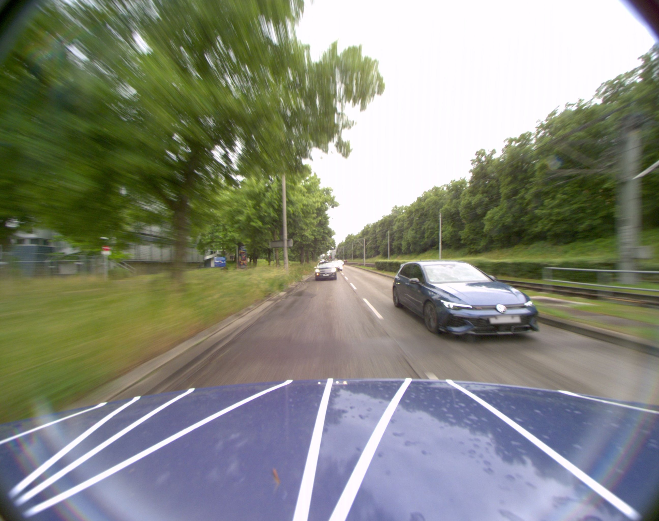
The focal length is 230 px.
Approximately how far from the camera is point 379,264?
29483 millimetres

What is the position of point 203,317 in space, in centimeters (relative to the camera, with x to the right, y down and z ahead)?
(-257, 108, 466)

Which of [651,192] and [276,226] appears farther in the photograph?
[651,192]

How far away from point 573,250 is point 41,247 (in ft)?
179

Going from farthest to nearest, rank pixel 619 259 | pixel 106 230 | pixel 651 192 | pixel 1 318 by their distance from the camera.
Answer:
pixel 651 192 → pixel 619 259 → pixel 106 230 → pixel 1 318

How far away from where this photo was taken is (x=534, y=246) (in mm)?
30707

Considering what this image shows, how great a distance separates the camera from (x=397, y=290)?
6843 millimetres

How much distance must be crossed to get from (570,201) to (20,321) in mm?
40742

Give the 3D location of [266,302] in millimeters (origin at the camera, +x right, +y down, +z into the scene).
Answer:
(-2379, 1456, 8572)

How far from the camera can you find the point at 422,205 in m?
63.4

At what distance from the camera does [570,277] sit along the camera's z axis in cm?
1139

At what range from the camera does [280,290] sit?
35.4 feet

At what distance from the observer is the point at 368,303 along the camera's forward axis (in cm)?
822

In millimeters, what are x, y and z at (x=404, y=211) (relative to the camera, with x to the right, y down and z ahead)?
(24899, -17502, 78306)

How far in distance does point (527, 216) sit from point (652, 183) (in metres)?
10.9

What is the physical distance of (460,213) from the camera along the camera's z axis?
4743 centimetres

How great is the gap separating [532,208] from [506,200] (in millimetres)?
3452

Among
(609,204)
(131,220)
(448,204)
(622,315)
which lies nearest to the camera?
(622,315)

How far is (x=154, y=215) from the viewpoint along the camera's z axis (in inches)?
314

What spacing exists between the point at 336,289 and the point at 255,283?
558 centimetres

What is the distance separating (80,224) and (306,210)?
13.2 metres

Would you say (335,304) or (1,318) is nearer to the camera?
(1,318)

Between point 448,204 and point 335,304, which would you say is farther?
point 448,204
